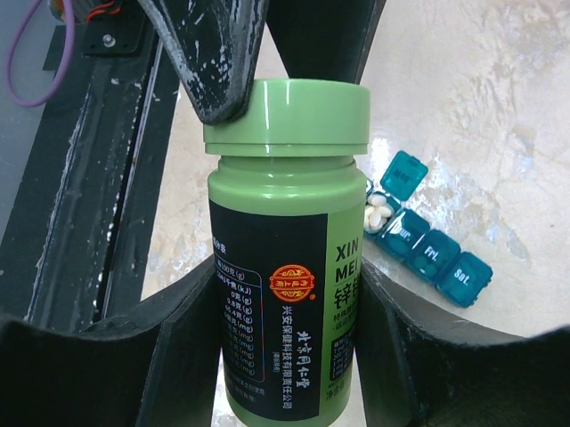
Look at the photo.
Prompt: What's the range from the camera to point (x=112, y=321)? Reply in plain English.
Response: The camera is 77 millimetres from point (x=112, y=321).

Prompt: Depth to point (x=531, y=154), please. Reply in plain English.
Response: About 317 millimetres from the camera.

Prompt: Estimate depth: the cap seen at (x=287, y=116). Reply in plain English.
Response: Somewhere near 83 millimetres.

